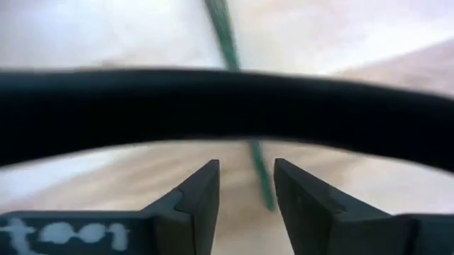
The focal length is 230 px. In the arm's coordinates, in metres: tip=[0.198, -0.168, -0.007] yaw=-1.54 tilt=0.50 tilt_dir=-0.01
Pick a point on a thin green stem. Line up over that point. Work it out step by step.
Thin green stem: pixel (264, 178)
Spot straight below the gripper: (247, 168)
Offset right in the image ~ 0.010 m
Offset up in the image ~ -0.005 m
Image right, in the arm's axes = (cos(yaw), sin(yaw)) = (cos(-1.54), sin(-1.54)) = (0.031, -1.000)
Image up, in the arm's axes = (-sin(yaw), cos(yaw)) = (1.000, 0.031)
Move = offset right * image right + offset up * image up = 0.010 * (0.031, -1.000) + (-0.005) * (1.000, 0.031) = (-0.005, -0.010) m
New position = tip + move = (0.198, -0.168) + (-0.005, -0.010) = (0.193, -0.178) m
Distance to move = sqrt((-0.005)**2 + (-0.010)**2) = 0.011 m
Lined up already (within 0.02 m)? 0.011 < 0.02, so yes
